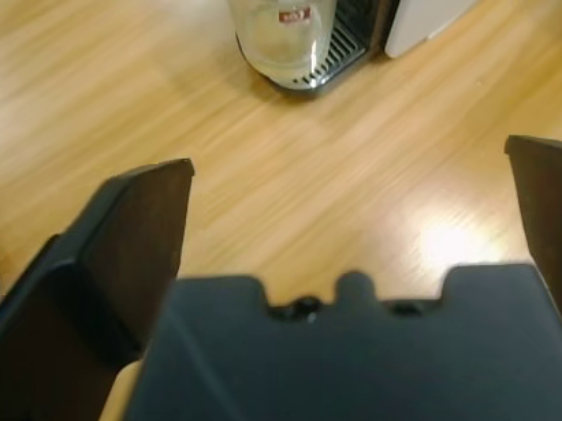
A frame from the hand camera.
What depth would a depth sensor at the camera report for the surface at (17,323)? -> 71 mm
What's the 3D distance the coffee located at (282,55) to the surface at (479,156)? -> 172 mm
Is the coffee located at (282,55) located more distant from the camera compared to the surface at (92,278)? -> Yes
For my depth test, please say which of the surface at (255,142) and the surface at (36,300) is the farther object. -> The surface at (255,142)
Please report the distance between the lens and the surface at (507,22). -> 331 mm
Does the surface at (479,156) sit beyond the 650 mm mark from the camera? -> No
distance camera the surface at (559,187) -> 85 mm
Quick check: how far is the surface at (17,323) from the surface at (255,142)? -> 250 mm
